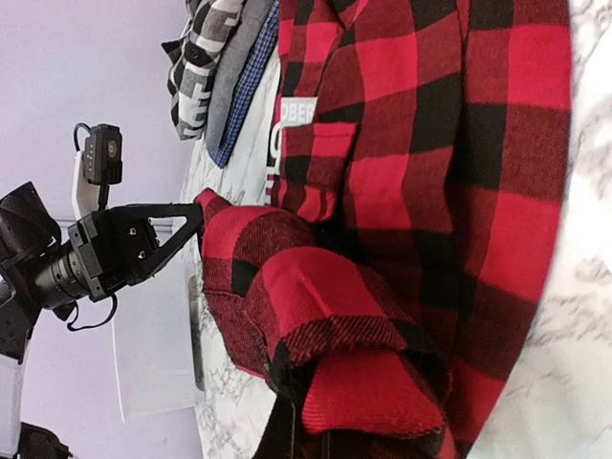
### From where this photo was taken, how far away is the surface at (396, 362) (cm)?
About 8.8 centimetres

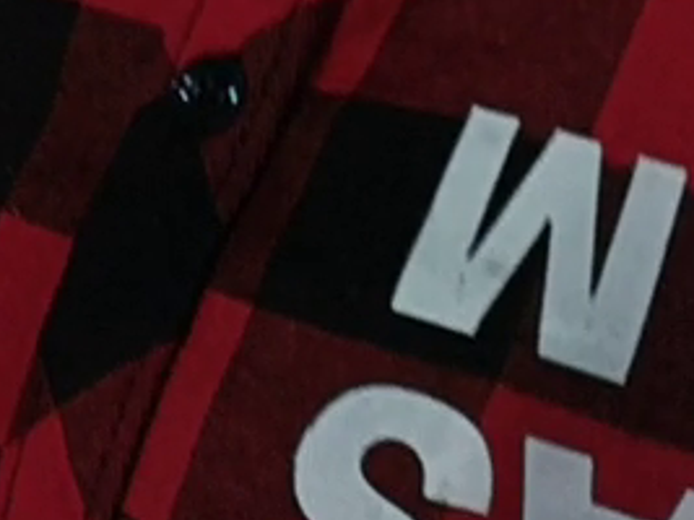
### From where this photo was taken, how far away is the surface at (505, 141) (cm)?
About 13.4 centimetres

